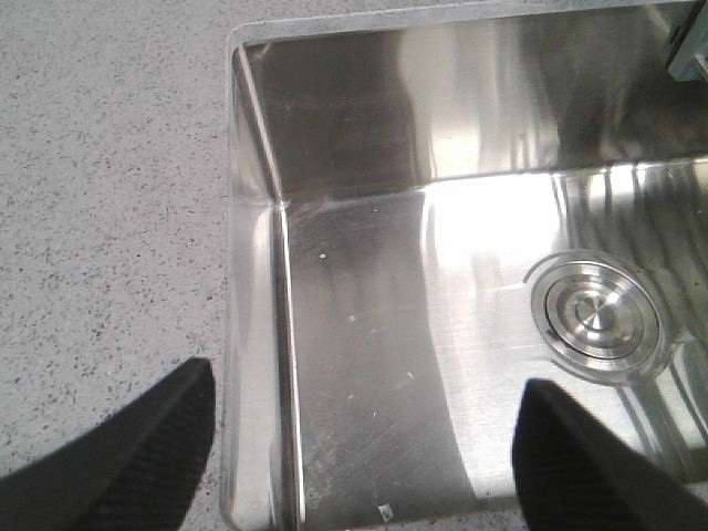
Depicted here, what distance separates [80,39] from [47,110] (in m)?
0.07

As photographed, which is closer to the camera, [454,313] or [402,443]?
[402,443]

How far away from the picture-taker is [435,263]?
0.53m

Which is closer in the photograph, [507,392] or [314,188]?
[507,392]

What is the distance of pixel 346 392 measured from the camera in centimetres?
46.3

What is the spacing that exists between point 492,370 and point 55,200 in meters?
0.36

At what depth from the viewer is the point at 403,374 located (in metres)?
0.47

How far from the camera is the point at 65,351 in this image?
267 millimetres

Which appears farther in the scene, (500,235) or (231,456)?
(500,235)

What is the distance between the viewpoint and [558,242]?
1.798 ft

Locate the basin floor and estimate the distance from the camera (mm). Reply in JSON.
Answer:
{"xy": [366, 309], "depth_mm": 505}

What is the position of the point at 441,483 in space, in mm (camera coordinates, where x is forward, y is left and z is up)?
(430, -78, -191)

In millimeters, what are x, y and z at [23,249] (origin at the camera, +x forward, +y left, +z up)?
(300, 175, -5)

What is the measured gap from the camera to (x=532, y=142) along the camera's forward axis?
555mm

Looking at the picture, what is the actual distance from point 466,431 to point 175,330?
0.28 metres

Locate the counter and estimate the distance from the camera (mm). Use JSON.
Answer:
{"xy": [101, 189], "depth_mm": 322}

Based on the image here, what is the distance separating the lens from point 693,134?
565 millimetres

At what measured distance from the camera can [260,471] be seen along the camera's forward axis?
0.32 metres

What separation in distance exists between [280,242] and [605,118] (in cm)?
34.2
